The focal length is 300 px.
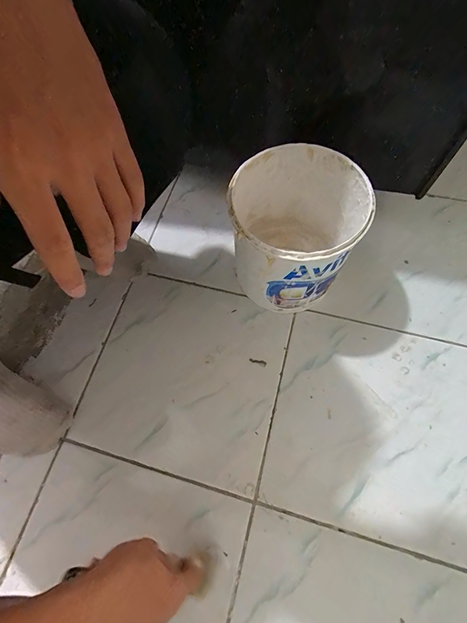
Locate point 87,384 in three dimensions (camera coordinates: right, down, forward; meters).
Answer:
(-0.235, 0.117, 0.483)

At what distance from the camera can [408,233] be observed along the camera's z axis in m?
0.57

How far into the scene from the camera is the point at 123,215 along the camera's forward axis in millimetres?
203

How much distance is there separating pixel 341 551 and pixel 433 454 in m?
0.18

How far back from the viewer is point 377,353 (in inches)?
19.09

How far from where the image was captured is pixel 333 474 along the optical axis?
42.4cm

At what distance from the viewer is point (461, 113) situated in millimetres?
252

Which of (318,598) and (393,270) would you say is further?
(393,270)

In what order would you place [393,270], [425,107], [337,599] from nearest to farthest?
[425,107], [337,599], [393,270]

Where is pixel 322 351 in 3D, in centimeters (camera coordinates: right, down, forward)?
(14.2, 6.5, 48.2)

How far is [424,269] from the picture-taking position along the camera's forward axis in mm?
543

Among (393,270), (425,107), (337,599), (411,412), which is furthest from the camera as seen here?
(393,270)

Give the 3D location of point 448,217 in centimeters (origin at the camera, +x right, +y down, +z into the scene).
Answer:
(40.8, -17.9, 57.1)

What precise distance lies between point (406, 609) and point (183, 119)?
0.80m

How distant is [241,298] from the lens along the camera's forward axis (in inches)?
20.71

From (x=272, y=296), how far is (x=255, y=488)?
0.28 metres

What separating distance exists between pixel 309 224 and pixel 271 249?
0.21m

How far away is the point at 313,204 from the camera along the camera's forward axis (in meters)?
0.48

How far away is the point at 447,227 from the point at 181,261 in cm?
50.2

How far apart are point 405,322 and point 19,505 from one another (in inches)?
25.46

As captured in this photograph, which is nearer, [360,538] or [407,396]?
[360,538]

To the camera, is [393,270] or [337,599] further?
[393,270]

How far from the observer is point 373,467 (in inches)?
16.59
